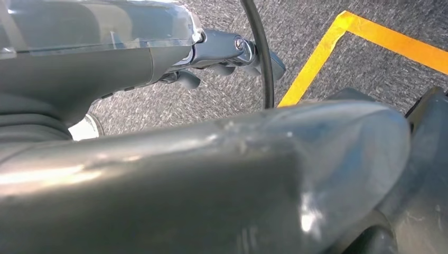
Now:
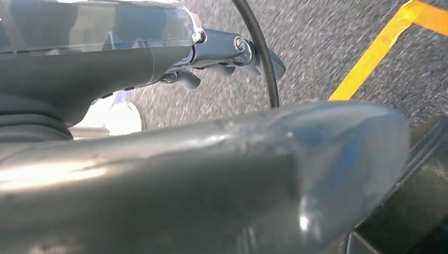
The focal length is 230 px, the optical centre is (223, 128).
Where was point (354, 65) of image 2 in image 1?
[301, 69]
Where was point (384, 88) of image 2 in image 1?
[328, 89]
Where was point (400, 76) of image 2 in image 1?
[340, 77]
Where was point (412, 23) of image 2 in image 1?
[346, 31]
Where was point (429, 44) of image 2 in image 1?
[360, 49]
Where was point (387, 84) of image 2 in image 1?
[330, 85]
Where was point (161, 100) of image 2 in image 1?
[119, 108]
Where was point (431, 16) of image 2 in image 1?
[360, 25]
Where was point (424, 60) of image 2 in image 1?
[358, 63]
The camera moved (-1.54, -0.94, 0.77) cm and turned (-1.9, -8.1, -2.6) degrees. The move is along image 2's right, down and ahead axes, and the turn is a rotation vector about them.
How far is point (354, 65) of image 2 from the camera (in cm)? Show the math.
Match in image 1: (301, 69)
Lens distortion: small
With the camera's turn undone = (301, 69) rotated by (1.9, 8.1, 2.6) degrees = (343, 61)
Shift in x = 343 - 354 = -11 px
Pixels from centre = 343 - 223 = 120 px
Depth = (focal length * move right - pixels from centre * move ahead) / shift = (230 * (-1.54) - 120 * 0.77) / (-11) = (-354.2 - 92.4) / (-11) = -446.6 / (-11) = 40.6 cm
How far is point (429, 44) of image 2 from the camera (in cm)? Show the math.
Match in image 1: (360, 49)
Lens distortion: small
With the camera's turn undone = (360, 49) rotated by (1.9, 8.1, 2.6) degrees = (415, 39)
Shift in x = 415 - 429 = -14 px
Pixels from centre = 415 - 223 = 192 px
Depth = (focal length * move right - pixels from centre * move ahead) / shift = (230 * (-1.54) - 192 * 0.77) / (-14) = (-354.2 - 147.84) / (-14) = -502.04 / (-14) = 35.9 cm
